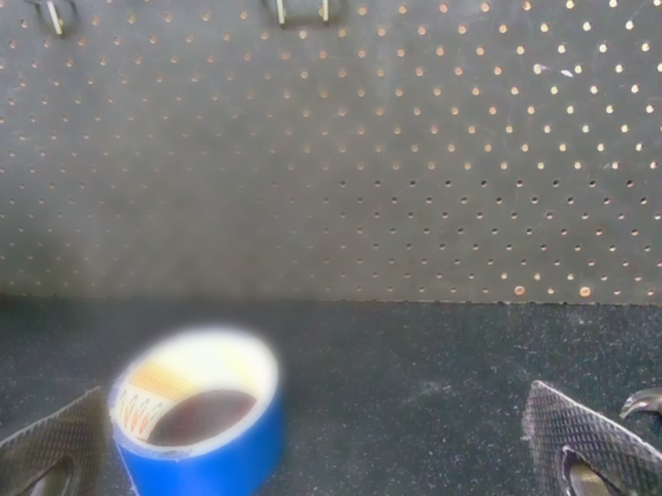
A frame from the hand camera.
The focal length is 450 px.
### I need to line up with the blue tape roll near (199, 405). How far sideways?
left 80 mm

